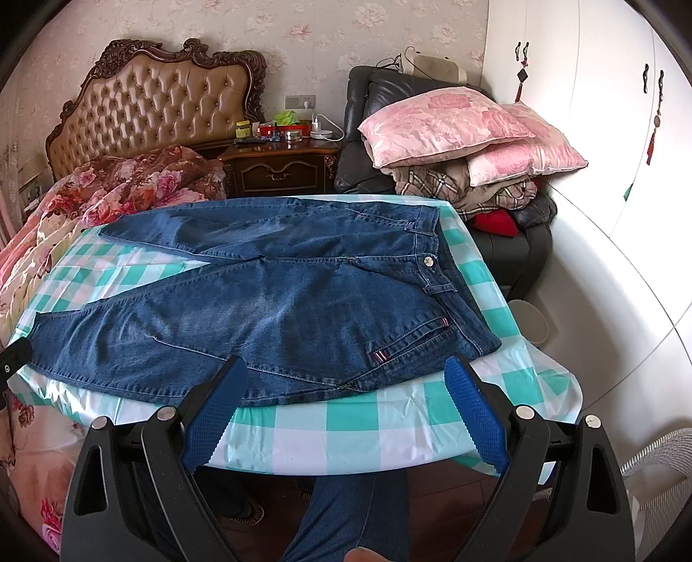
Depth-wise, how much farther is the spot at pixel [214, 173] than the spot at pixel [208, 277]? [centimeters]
Approx. 80 cm
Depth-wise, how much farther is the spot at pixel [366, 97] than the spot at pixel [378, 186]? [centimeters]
Approx. 29 cm
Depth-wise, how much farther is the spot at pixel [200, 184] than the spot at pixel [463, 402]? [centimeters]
Approx. 99 cm
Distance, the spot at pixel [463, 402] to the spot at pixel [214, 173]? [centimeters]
Approx. 149 cm
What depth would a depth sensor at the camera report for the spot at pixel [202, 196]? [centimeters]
Approx. 102 cm
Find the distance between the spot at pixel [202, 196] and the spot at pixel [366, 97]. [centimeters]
Approx. 93 cm
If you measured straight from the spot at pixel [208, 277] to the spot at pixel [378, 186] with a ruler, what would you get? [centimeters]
Approx. 61 cm
